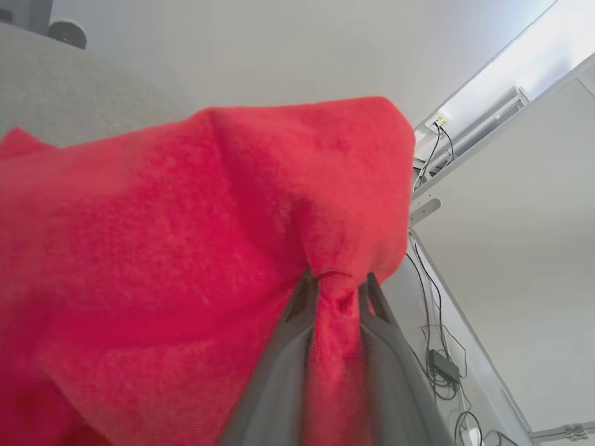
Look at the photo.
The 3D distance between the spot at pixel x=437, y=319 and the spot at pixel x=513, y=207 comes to 42.4 cm.
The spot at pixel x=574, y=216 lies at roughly 73.2 cm from the camera.
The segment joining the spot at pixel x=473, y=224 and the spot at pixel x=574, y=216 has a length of 25.6 cm.
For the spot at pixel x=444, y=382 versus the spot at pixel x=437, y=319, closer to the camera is the spot at pixel x=444, y=382.
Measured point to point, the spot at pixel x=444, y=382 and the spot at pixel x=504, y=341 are 25.6 cm apart.
